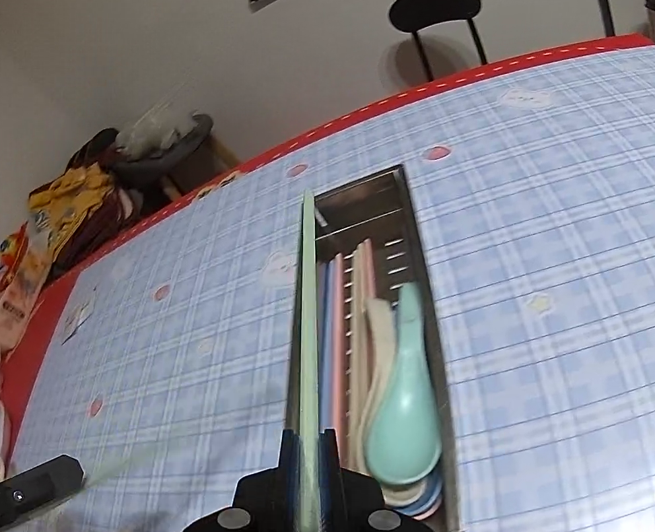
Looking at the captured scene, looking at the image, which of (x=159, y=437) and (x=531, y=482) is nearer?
(x=531, y=482)

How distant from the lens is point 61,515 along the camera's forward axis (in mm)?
304

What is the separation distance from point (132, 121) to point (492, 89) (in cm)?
108.2

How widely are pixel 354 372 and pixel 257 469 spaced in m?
0.096

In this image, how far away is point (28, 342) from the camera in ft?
2.139

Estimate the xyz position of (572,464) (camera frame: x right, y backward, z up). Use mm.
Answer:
(131, -165, -97)

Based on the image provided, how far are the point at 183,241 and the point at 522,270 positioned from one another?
1.404 feet

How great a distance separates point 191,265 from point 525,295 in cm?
37.6

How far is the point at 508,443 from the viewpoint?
191 millimetres

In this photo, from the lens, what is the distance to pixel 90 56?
1.058m

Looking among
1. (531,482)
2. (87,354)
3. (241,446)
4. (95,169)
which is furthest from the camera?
(95,169)

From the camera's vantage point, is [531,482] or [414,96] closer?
[531,482]

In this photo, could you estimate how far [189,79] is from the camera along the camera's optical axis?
1164 millimetres

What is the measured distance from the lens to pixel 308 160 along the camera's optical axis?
19.94 inches

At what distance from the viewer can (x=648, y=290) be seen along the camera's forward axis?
0.665 feet

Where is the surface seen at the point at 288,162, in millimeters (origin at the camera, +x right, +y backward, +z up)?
(-51, -530, 139)

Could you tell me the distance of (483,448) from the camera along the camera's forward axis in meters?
0.196
